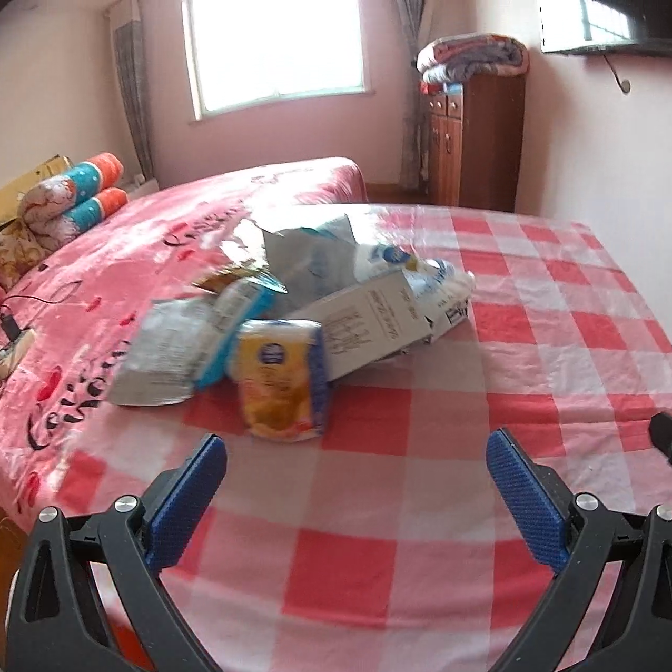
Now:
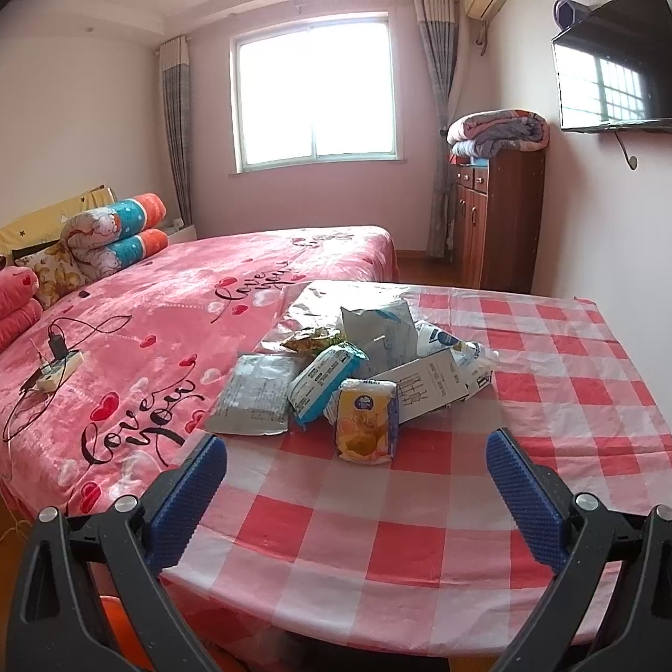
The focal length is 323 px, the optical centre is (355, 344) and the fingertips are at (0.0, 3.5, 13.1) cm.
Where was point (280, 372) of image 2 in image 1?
[191, 320]
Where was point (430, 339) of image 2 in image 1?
[371, 256]
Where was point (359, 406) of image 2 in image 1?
[265, 359]
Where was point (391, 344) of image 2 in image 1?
[321, 269]
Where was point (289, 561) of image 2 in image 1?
[188, 580]
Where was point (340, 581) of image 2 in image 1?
[249, 612]
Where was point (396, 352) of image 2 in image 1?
[329, 279]
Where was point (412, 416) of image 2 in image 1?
[348, 370]
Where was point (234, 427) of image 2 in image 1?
[134, 397]
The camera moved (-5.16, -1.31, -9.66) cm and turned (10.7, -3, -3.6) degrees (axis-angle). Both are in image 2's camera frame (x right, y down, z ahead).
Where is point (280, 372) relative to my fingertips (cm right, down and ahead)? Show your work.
In image 1: (191, 320)
Lens distortion: too large to triangulate
Depth by eye ≈ 38.4 cm
Right of the camera ≈ -9.0 cm
Down from the camera ≈ 3.5 cm
From the fingertips = (right, down, depth) − fingertips = (-9.0, 3.5, 38.4) − (0.0, 3.5, 13.1) = (-9.0, 0.0, 25.3) cm
Would closing now pinch that exact spot? no
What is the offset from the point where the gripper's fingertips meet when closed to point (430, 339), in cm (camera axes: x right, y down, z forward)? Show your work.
In image 1: (371, 256)
Lens distortion: small
Without the rotation = (371, 256) rotated by (-10.7, 3, 3.6) degrees = (391, 320)
Disparity in x = 391 − 430 = -39 px
Pixels from centre = 391 − 355 = 36 px
Depth = (focal length × move right − pixels from centre × move ahead) / disparity = (323 × (-5.16) − 36 × (-9.66)) / (-39) = (-1666.68 − (-347.76)) / (-39) = -1318.92 / (-39) = 33.8 cm
Right of the camera ≈ 8.0 cm
Down from the camera ≈ -0.5 cm
From the fingertips = (right, down, depth) − fingertips = (8.0, -0.5, 33.8) − (0.0, 3.5, 13.1) = (8.0, -4.0, 20.7) cm
Would closing now pinch that exact spot? no
